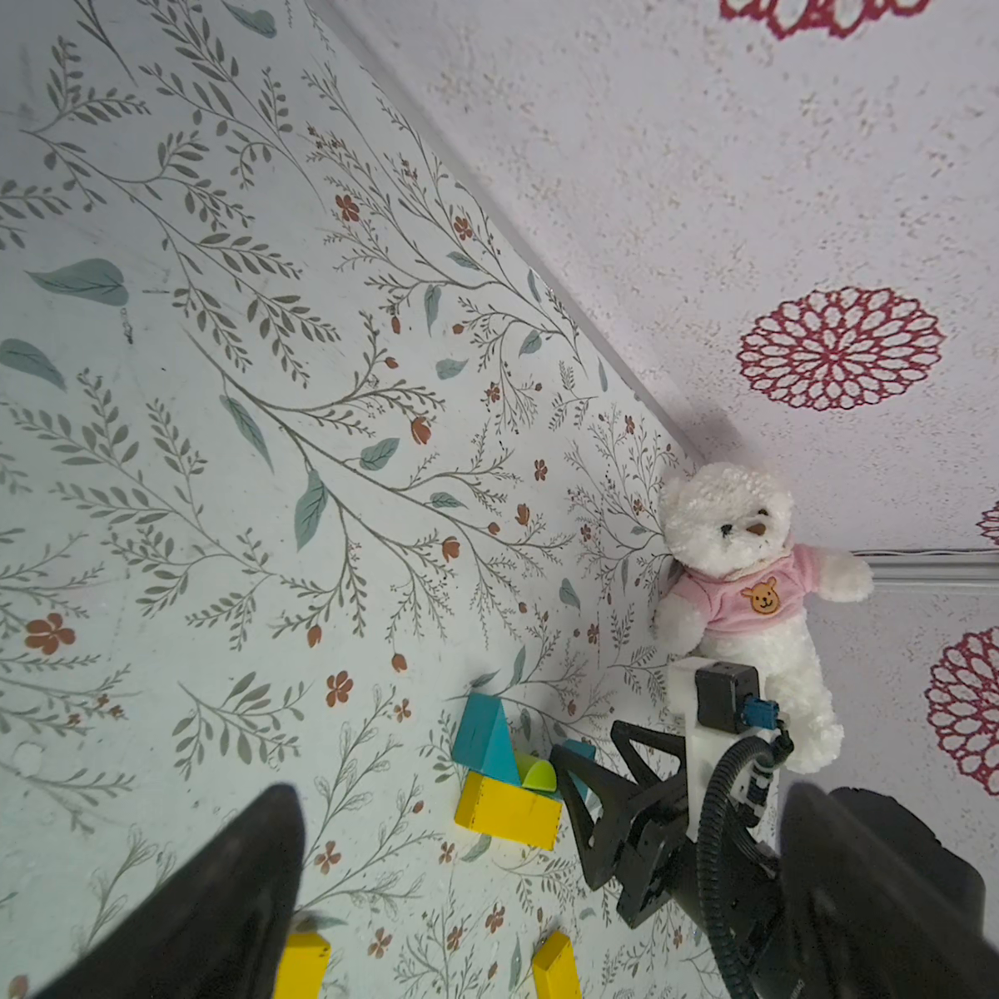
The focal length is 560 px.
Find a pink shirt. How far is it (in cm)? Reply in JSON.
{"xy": [752, 601], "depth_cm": 55.7}
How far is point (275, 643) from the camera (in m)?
0.282
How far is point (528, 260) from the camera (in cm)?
46.3
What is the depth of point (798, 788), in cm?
9.4
